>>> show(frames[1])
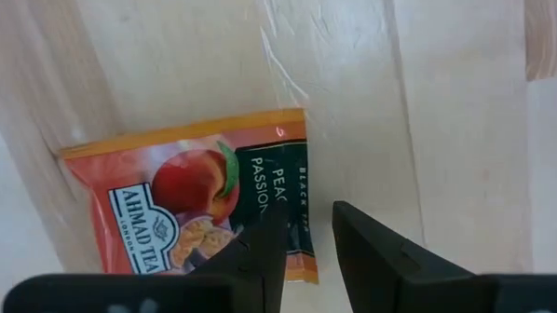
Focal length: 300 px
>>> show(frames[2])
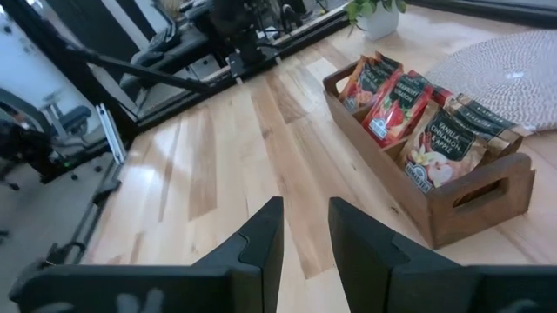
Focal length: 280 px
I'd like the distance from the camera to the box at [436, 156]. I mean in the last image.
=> 8.8 in.
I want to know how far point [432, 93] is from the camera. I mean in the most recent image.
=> 9.9 in.
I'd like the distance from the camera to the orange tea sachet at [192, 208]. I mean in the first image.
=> 4.0 in.
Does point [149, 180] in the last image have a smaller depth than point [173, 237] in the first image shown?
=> No.
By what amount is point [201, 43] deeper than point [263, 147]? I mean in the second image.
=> 22.2 in.
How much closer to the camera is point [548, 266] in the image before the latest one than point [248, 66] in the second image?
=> 22.0 in.
